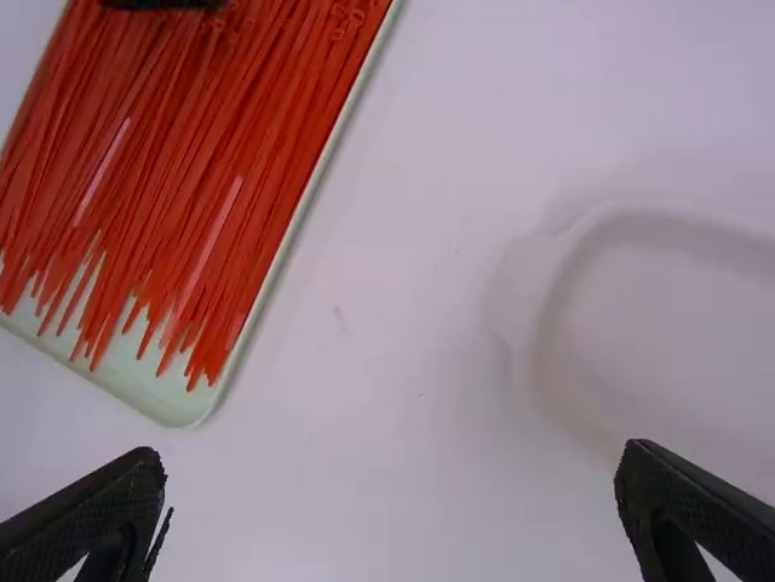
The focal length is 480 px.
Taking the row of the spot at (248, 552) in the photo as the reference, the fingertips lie above it.
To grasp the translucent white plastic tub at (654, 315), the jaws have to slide right.
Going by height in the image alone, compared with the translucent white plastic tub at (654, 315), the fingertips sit lower.
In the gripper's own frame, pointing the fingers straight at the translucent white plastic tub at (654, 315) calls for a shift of 15.1 centimeters to the right and 5.5 centimeters down.
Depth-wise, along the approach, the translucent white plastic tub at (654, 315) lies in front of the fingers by 16.9 centimeters.
